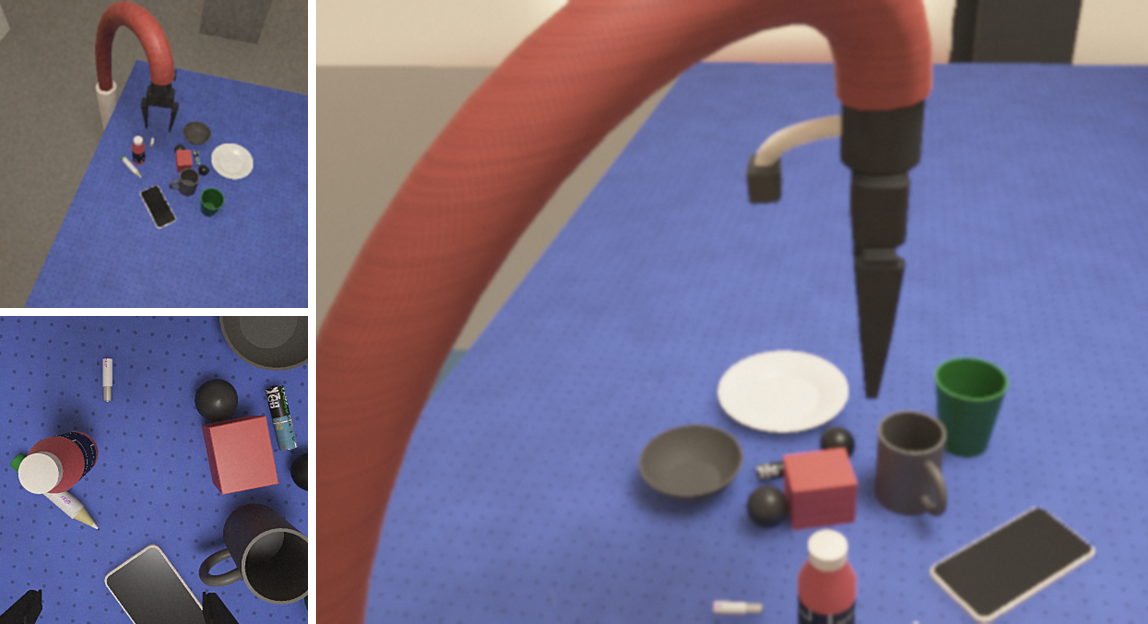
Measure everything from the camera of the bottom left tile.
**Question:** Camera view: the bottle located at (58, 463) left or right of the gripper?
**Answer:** It's left for the bottle located at (58, 463).

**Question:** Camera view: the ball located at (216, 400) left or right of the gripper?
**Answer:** It's right for the ball located at (216, 400).

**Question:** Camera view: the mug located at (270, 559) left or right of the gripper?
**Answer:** It's right for the mug located at (270, 559).

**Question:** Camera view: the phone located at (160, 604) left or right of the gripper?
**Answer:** It's right for the phone located at (160, 604).

